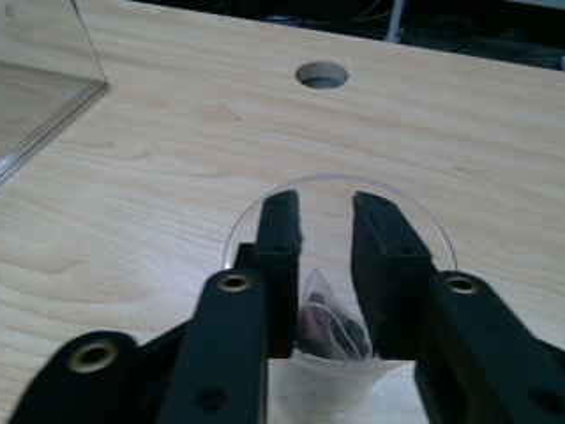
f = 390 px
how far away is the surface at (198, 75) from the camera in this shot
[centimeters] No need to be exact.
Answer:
It's about 36 cm away.
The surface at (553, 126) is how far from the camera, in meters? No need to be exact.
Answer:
0.31 m, roughly.
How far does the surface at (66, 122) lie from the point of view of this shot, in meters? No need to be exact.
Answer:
0.31 m or so.
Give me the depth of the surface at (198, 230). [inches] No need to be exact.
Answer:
Somewhere near 10 in.
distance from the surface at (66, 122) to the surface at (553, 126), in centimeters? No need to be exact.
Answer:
Best guess: 40 cm.
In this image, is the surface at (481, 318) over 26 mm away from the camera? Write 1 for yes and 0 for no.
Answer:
1
